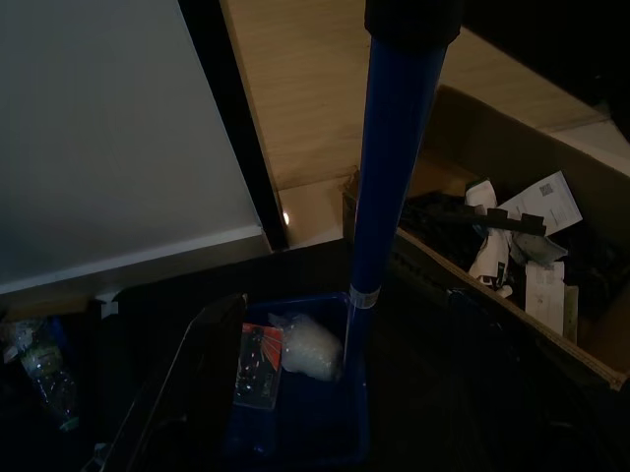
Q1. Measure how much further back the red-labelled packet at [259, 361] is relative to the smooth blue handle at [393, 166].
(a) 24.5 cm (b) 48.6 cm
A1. (b) 48.6 cm

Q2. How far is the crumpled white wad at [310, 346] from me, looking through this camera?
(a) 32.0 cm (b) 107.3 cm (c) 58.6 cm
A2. (c) 58.6 cm

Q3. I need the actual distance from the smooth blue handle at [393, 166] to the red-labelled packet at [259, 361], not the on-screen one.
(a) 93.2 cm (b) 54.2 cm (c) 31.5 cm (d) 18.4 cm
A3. (b) 54.2 cm

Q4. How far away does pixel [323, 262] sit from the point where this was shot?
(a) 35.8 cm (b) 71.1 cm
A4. (b) 71.1 cm

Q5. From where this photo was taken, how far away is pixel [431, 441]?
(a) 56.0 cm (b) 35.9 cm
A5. (a) 56.0 cm

